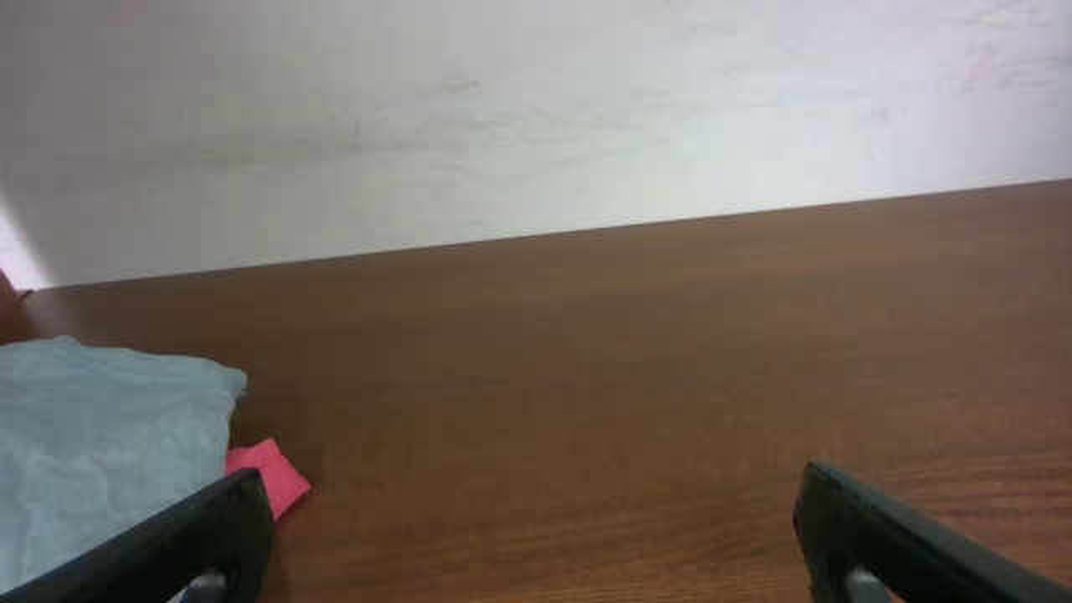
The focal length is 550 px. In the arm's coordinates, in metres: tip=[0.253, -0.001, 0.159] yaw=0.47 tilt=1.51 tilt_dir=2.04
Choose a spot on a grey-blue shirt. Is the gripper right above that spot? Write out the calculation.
Grey-blue shirt: pixel (84, 444)
Spot straight below the gripper: below the image
Error right in the image ≈ -0.233 m
Error up in the image ≈ 0.132 m
Image right, in the arm's axes = (cos(yaw), sin(yaw)) = (cos(0.47), sin(0.47)) = (0.892, 0.453)
Image up, in the arm's axes = (-sin(yaw), cos(yaw)) = (-0.453, 0.892)
Move = error right × image right + error up × image up = -0.233 × (0.892, 0.453) + 0.132 × (-0.453, 0.892) = (-0.268, 0.012) m
Goal = tip + move = (0.253, -0.001) + (-0.268, 0.012) = (-0.015, 0.011) m
Distance to move = √((-0.268)² + 0.012²) = 0.268 m
Lined up (within 0.02 m)? 0.268 ≥ 0.02, so no
